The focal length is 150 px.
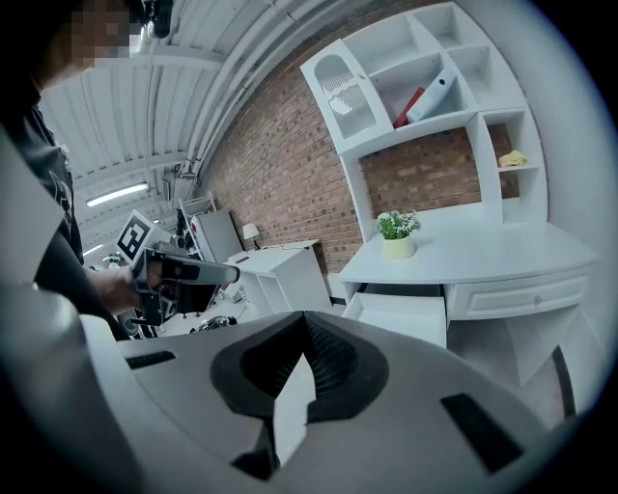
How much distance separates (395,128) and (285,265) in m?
1.06

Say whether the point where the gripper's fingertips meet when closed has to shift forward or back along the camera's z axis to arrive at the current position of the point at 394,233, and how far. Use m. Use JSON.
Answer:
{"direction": "forward", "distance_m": 0.399}

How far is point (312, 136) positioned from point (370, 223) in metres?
0.84

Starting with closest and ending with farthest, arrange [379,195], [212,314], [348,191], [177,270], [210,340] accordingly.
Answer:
[210,340], [177,270], [379,195], [348,191], [212,314]

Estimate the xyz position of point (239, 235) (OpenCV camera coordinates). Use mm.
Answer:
(-1111, -106, 2361)

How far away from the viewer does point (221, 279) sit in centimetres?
18.0

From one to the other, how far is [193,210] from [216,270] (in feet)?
10.19

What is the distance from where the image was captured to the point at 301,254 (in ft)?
3.91

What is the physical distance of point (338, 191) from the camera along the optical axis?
1097 millimetres

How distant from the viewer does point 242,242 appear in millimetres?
2365

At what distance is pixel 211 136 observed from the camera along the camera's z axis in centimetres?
159.0

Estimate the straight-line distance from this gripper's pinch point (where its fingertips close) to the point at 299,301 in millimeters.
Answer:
1119

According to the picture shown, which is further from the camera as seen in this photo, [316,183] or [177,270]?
[316,183]

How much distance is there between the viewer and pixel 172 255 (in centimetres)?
15.3

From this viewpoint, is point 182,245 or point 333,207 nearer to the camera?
point 182,245

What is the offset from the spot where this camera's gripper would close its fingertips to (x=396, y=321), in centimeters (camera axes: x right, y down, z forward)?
(35.4, 25.0, 35.1)

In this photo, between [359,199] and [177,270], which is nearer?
[177,270]

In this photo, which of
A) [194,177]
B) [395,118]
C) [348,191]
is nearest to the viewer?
[395,118]

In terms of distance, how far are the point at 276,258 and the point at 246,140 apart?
1.47m

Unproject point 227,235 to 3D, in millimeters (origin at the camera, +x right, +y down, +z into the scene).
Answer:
(-1252, -100, 2186)

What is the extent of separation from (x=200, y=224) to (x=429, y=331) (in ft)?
8.38

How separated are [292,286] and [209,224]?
173.6 centimetres

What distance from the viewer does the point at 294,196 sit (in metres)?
1.38

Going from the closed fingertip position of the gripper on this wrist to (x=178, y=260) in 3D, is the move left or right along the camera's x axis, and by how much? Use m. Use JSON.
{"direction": "left", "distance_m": 0.155}

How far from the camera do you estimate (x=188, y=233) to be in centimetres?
225.3

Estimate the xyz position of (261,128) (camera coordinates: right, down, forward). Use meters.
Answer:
(-0.470, -1.221, 1.297)

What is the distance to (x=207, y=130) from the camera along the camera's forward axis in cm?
144.0
